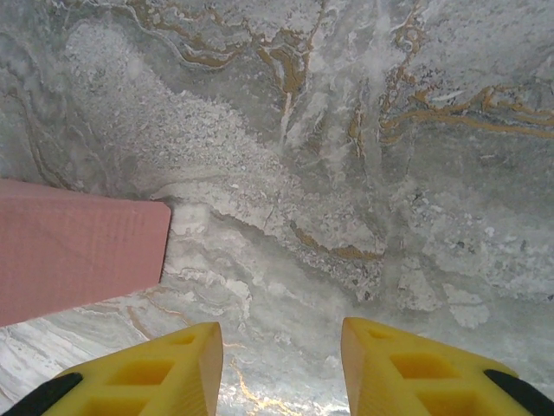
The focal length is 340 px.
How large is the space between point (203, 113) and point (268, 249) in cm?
7.5

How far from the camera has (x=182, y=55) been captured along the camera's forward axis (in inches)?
6.87

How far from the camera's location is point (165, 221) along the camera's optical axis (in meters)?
0.166

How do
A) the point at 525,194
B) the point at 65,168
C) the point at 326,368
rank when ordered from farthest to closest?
the point at 65,168 > the point at 326,368 > the point at 525,194

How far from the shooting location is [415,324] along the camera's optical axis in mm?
124

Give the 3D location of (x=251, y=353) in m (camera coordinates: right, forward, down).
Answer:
(-0.012, 0.150, 0.065)

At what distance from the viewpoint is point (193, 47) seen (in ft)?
0.563

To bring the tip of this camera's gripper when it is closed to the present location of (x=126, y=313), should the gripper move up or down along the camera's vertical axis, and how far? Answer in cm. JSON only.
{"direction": "down", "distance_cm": 2.1}

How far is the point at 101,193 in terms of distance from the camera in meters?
0.193

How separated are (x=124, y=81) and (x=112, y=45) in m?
0.025

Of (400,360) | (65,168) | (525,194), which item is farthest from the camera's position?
(65,168)

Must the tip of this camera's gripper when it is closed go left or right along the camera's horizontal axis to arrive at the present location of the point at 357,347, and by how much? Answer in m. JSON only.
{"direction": "right", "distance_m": 0.017}

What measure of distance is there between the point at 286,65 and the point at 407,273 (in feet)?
0.334

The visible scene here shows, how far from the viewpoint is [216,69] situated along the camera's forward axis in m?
0.165

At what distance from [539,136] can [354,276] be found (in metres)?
0.080

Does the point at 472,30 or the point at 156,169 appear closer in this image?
the point at 472,30

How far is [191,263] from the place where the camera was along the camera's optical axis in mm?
166

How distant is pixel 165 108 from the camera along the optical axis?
0.581ft

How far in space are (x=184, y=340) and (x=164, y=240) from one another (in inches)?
3.77

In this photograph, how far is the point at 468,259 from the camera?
118 mm

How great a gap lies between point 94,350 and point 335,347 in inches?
5.50

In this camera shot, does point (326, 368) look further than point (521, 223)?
Yes

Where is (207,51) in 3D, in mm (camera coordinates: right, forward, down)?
(-35, 168, -78)

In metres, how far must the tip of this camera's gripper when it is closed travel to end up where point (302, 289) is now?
0.050

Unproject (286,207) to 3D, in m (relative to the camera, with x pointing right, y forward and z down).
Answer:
(0.003, 0.147, 0.000)

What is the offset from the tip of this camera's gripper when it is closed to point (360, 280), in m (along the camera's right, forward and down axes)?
(0.031, 0.040, -0.007)

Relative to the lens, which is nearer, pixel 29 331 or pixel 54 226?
pixel 54 226
